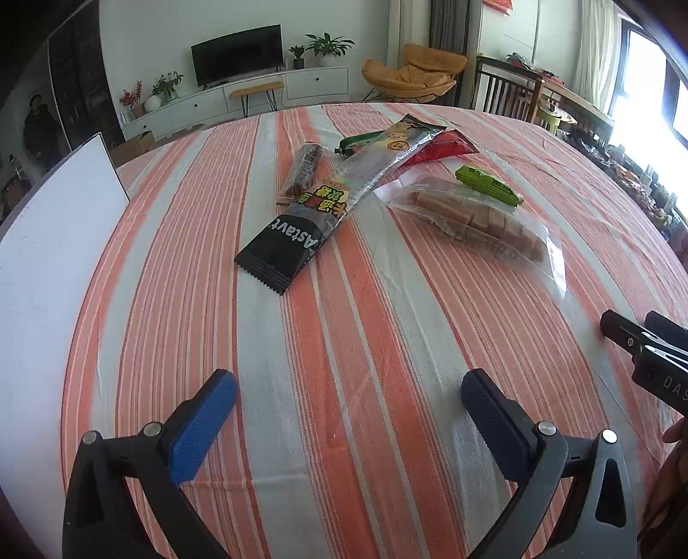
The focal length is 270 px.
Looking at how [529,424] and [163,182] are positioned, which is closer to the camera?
[529,424]

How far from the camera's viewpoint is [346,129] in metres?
0.288

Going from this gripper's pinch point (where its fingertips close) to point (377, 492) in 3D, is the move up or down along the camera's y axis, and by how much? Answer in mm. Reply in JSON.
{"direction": "down", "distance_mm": 42}

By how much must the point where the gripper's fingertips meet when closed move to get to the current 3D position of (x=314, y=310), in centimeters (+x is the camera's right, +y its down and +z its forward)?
(-1.7, -2.7, 0.2)

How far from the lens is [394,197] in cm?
15.9

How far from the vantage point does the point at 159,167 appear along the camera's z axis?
0.266m

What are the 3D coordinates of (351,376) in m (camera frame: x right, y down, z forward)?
(0.002, 0.035, 0.112)

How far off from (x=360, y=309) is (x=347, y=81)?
2.667 meters

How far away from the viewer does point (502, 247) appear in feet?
0.472

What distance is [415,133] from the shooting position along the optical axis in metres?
0.192

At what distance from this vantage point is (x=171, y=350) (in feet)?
0.384

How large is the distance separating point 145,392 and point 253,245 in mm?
106

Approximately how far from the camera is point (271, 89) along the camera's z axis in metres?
1.654

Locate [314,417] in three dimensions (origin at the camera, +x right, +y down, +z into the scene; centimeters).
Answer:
(-1.4, 5.1, 10.1)

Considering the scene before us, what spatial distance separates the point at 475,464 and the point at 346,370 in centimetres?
7.2

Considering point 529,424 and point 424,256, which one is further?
point 424,256

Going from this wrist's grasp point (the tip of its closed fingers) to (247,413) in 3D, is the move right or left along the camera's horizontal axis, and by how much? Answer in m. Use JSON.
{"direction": "left", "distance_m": 0.044}

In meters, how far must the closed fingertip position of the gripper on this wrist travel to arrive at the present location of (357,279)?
0.046

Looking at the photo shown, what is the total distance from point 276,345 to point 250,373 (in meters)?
0.018

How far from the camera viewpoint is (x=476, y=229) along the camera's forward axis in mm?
147

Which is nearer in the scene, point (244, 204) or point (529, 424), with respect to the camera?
point (529, 424)

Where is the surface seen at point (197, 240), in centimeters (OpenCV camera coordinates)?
(-10.9, -4.0, 16.7)

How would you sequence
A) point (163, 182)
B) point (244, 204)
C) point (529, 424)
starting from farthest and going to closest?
point (163, 182), point (244, 204), point (529, 424)

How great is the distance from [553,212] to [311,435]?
27.7cm

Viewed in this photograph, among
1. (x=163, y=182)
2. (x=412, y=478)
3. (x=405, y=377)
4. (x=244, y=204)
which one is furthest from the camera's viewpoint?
(x=163, y=182)

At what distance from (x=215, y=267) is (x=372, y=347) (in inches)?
4.22

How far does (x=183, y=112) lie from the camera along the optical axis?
1678mm
